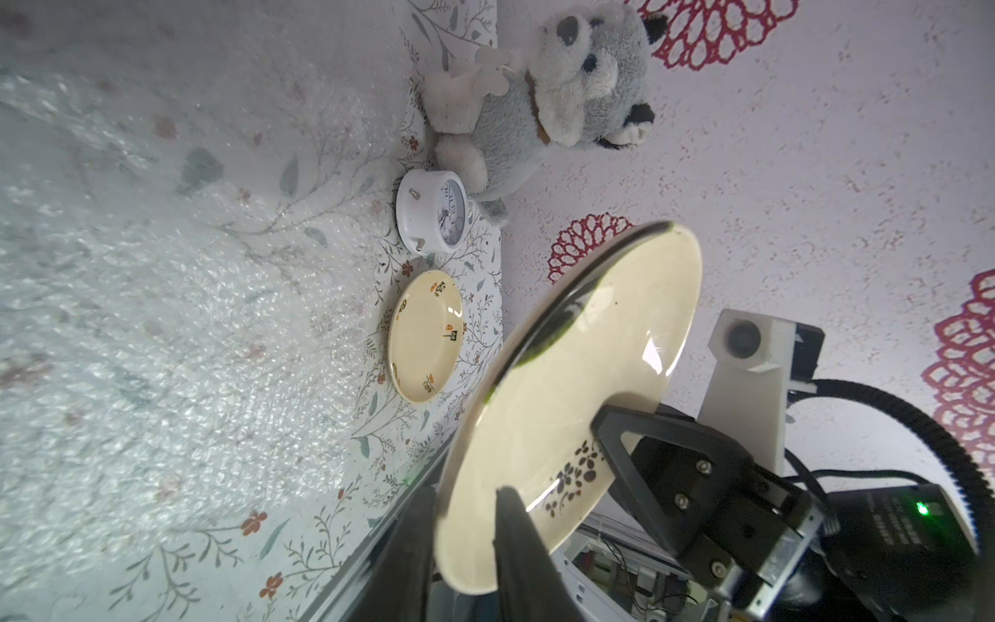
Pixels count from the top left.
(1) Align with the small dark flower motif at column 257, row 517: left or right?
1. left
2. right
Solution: 1
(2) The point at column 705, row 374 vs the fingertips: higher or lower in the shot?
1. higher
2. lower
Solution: 1
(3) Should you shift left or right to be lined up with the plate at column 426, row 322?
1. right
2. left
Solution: 2
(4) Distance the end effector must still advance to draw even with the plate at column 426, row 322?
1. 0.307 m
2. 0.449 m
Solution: 1
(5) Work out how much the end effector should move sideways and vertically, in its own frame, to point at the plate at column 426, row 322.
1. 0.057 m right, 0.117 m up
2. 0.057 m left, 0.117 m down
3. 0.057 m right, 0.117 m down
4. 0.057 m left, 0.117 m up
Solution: 2
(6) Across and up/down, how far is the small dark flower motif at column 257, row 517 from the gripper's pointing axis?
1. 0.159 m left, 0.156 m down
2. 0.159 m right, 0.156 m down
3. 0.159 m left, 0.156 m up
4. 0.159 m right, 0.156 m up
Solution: 1
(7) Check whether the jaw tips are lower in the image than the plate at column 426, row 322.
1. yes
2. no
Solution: 1
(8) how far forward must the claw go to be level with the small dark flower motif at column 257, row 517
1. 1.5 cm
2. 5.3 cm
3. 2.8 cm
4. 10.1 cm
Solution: 4
